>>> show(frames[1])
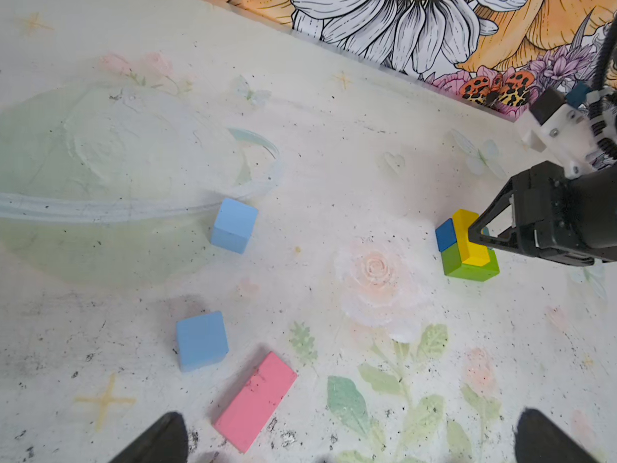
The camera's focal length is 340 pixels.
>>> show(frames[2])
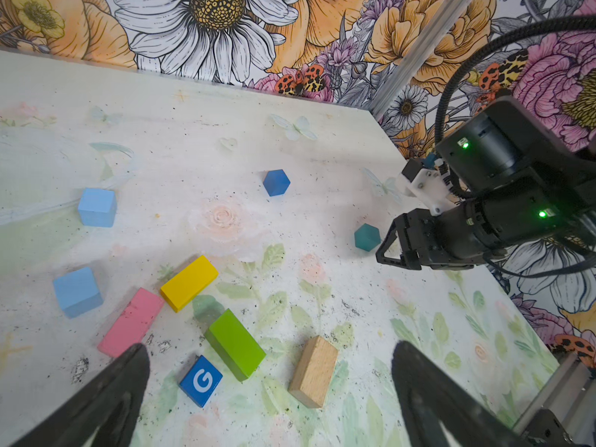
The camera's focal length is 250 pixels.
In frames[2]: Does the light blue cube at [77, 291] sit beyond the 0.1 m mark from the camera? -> Yes
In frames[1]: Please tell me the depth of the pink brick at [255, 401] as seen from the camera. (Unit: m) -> 0.252 m
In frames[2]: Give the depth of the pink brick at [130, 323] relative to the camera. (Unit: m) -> 0.233 m
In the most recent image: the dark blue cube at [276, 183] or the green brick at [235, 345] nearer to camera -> The green brick
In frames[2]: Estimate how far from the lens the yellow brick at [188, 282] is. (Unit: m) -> 0.278 m
